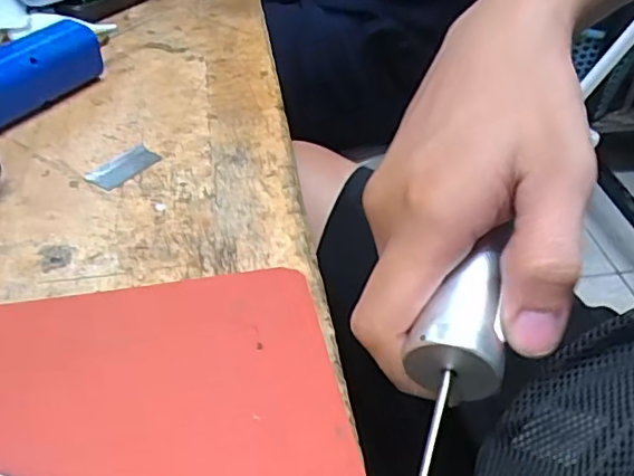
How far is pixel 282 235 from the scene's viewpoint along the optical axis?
29.8cm

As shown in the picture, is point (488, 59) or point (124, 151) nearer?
point (488, 59)

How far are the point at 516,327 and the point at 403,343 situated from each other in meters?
0.038

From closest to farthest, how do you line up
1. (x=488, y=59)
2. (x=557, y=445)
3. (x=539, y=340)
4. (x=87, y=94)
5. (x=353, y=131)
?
(x=539, y=340) < (x=488, y=59) < (x=557, y=445) < (x=87, y=94) < (x=353, y=131)

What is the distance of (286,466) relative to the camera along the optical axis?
0.205 m

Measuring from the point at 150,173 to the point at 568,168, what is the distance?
0.689 feet

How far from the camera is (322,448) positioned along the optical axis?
0.689ft

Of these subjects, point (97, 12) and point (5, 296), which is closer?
point (5, 296)

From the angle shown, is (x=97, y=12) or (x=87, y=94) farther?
(x=97, y=12)

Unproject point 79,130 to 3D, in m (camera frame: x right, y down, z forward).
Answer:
(-0.137, -0.062, 0.361)

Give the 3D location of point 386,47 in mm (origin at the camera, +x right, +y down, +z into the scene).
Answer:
(84, -229, 751)

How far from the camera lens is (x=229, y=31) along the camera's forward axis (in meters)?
0.471

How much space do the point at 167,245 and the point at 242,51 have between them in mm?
205

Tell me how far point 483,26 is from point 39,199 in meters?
0.224

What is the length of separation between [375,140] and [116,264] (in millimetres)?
651

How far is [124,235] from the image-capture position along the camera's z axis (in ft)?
0.964

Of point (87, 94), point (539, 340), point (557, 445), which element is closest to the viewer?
point (539, 340)

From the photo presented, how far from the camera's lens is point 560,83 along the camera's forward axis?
0.226 m

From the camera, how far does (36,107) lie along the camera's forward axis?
36.2cm

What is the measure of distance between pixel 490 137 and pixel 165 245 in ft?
0.506

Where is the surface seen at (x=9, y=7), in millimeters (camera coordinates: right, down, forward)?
(-225, -169, 458)

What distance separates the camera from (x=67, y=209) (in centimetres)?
30.7

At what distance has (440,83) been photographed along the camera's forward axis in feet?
0.784
